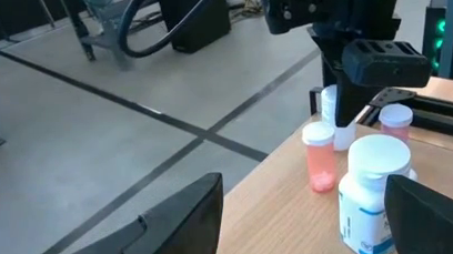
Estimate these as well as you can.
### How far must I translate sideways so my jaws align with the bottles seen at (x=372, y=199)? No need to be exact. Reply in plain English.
Close to 5 cm right.

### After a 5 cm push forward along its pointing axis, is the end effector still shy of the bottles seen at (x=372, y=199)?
yes

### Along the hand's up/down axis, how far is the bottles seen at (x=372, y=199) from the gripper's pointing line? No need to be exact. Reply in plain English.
Jog 6 cm down.

